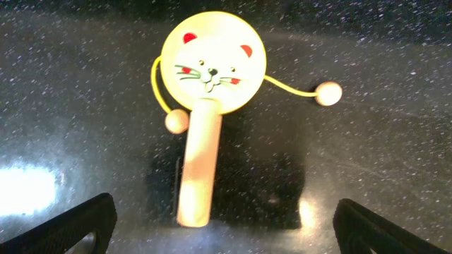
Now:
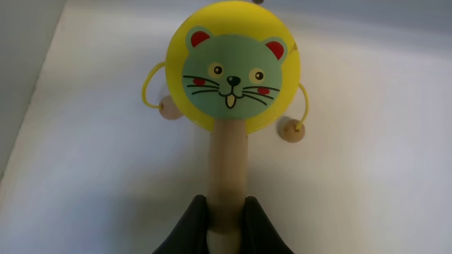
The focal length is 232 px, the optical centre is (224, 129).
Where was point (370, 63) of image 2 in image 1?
out of view
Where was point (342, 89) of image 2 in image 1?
out of view
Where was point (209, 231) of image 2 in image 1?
moved
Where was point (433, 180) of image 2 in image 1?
out of view
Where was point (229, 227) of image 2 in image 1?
moved
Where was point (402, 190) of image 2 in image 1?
out of view
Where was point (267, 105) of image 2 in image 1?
moved
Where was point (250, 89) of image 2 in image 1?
moved
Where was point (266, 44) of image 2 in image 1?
moved
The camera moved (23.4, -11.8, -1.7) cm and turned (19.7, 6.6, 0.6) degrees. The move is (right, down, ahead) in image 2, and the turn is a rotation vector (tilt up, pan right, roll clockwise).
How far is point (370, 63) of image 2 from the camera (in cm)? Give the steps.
In image 1: out of view, so can't triangulate
Depth by eye ~ 14.9 cm
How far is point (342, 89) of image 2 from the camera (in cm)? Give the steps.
In image 1: out of view, so can't triangulate
Depth by eye ~ 14.0 cm
